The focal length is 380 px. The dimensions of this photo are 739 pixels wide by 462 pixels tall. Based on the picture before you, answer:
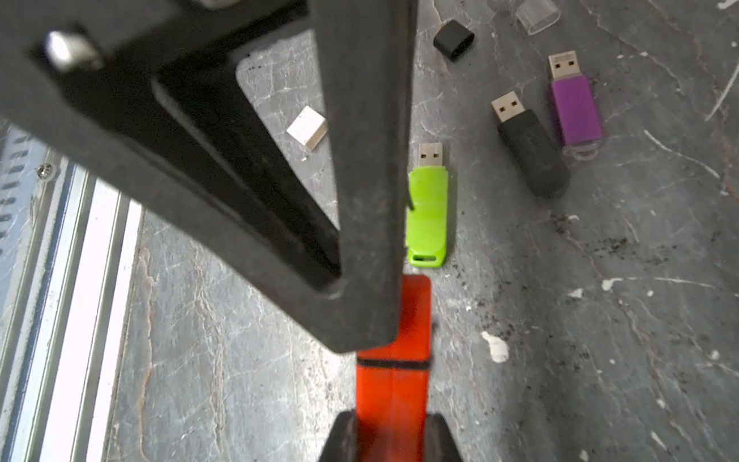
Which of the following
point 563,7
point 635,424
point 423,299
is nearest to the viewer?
point 423,299

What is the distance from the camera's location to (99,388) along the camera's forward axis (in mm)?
214

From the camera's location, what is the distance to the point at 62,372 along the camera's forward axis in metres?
0.224

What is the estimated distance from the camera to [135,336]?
0.215 metres

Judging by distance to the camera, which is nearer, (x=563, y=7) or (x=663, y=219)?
(x=663, y=219)

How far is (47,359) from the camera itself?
0.229m

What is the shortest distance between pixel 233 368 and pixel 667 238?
0.662 ft

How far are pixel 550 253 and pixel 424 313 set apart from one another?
10.0 cm

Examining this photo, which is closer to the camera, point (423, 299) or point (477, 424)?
point (423, 299)

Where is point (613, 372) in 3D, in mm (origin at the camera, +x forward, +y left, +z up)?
(145, -95, -51)

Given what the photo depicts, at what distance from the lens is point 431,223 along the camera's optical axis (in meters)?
0.169

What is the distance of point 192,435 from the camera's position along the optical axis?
19.1 centimetres

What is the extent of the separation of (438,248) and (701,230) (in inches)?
4.21

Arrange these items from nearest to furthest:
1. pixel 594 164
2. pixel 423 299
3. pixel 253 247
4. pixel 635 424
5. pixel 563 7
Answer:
pixel 253 247
pixel 423 299
pixel 635 424
pixel 594 164
pixel 563 7

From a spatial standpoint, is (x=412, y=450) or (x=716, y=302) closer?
(x=412, y=450)

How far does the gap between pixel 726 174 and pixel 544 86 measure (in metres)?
0.083

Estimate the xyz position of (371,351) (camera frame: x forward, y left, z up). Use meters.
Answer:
(0.089, -0.001, -0.026)

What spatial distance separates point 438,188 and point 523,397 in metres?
0.088

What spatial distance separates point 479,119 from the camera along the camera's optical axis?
0.608 ft

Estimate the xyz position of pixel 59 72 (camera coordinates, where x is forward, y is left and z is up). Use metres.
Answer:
(0.048, 0.037, 0.018)

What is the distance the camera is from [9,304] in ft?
0.811

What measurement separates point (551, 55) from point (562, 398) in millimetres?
149

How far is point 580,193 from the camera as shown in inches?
6.43
